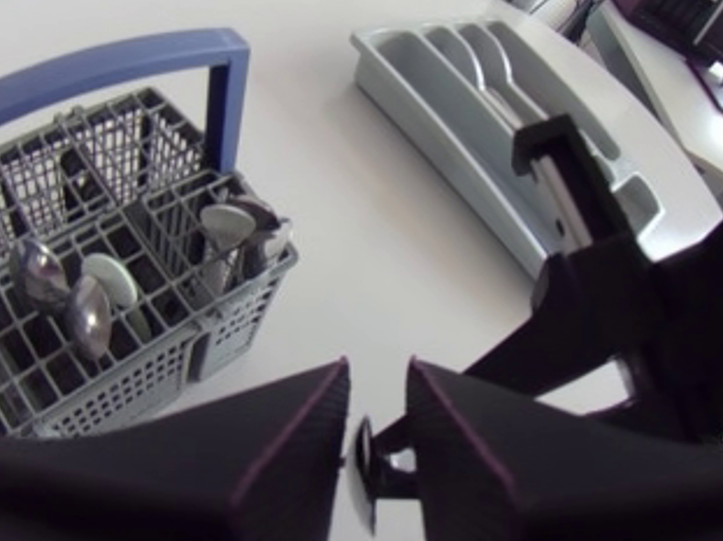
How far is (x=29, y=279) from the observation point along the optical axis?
18.7 centimetres

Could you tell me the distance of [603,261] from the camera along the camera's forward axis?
0.126 meters

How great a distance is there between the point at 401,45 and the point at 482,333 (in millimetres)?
332

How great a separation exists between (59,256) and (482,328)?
13.09 inches

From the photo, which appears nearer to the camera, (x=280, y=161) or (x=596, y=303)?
(x=596, y=303)

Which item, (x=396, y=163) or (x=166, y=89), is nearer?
(x=166, y=89)

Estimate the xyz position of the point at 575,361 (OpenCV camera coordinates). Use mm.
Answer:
(52, 23, 120)

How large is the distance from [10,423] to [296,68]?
18.10 inches

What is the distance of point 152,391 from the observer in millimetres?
266

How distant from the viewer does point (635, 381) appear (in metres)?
0.131

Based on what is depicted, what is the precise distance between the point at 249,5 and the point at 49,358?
521 millimetres

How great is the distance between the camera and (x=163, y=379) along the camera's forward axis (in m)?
0.268

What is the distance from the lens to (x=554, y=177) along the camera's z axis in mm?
152

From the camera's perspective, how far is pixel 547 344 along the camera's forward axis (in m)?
0.123

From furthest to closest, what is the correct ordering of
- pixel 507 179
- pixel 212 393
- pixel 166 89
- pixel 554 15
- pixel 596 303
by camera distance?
pixel 554 15
pixel 507 179
pixel 166 89
pixel 212 393
pixel 596 303

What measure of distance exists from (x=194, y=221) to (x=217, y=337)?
0.067 meters

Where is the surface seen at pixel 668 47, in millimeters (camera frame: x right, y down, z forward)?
(830, -595, 1159)

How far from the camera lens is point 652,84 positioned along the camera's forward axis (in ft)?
3.054

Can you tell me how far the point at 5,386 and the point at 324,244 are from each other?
0.923 feet

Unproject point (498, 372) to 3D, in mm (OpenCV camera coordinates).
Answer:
(34, 26, 128)

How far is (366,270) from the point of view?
42.6 cm

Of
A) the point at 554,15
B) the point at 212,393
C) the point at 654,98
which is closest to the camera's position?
the point at 212,393

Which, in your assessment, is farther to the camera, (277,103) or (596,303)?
(277,103)
